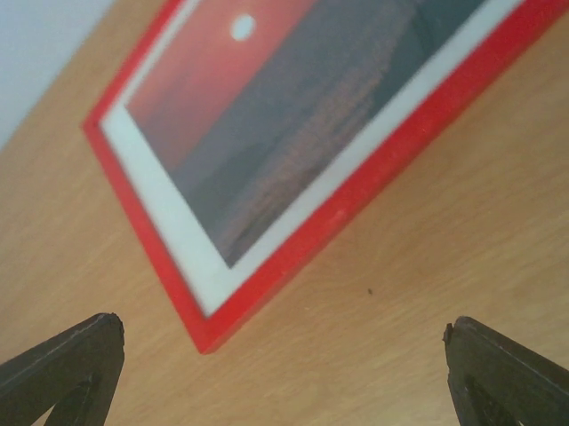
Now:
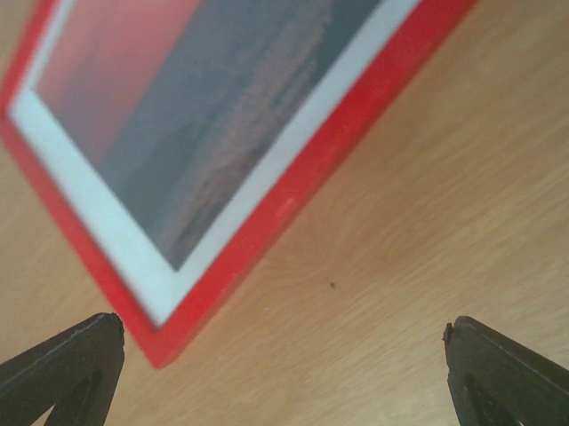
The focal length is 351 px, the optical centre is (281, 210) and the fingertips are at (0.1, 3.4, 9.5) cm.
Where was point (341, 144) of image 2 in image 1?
[389, 168]
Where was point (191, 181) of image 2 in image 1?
[253, 191]
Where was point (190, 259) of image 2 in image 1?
[244, 258]
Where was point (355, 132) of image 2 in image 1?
[402, 160]
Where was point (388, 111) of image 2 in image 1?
[432, 144]
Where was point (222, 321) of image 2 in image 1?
[266, 316]
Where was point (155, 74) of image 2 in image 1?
[232, 100]
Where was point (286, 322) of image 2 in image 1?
[324, 322]
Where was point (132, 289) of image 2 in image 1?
[188, 281]
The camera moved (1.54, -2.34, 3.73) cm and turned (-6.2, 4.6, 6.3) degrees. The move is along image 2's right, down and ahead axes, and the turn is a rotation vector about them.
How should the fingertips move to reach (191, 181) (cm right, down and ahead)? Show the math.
In image 1: (253, 191)
Lens distortion: small
Without the rotation = (253, 191) rotated by (6.2, -4.6, -6.3) degrees = (220, 157)
Shift in x = 220 - 191 = 29 px
Pixels from centre = 220 - 281 = -61 px
Depth = (focal length * move right - pixels from centre * move ahead) / shift = (351 * 1.54 - (-61) * 3.73) / 29 = (540.54 - (-227.53)) / 29 = 768.07 / 29 = 26.5 cm
Right of the camera = (x - centre x) * depth / focal length = (191 - 281) * 26.5 / 351 = -6.8 cm
Down from the camera = (y - centre y) * depth / focal length = (181 - 210) * 26.5 / 351 = -2.2 cm
From the fingertips = (right, down, depth) - fingertips = (-6.8, -2.2, 26.5) - (0.1, 3.4, 9.5) = (-6.9, -5.6, 17.0) cm
Between the fingers? no
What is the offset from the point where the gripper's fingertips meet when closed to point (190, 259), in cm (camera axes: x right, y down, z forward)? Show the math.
In image 1: (244, 258)
Lens distortion: small
Without the rotation = (244, 258) rotated by (6.2, -4.6, -6.3) degrees = (219, 225)
Shift in y = 225 - 259 = -34 px
Pixels from centre = 225 - 210 = 15 px
Depth = (focal length * move down - pixels from centre * move ahead) / shift = (351 * (-2.34) - 15 * 3.73) / (-34) = (-821.34 - 55.95) / (-34) = -877.29 / (-34) = 25.8 cm
Right of the camera = (x - centre x) * depth / focal length = (190 - 281) * 25.8 / 351 = -6.7 cm
Down from the camera = (y - centre y) * depth / focal length = (259 - 210) * 25.8 / 351 = 3.6 cm
From the fingertips = (right, down, depth) - fingertips = (-6.7, 3.6, 25.8) - (0.1, 3.4, 9.5) = (-6.8, 0.2, 16.3) cm
Between the fingers? no
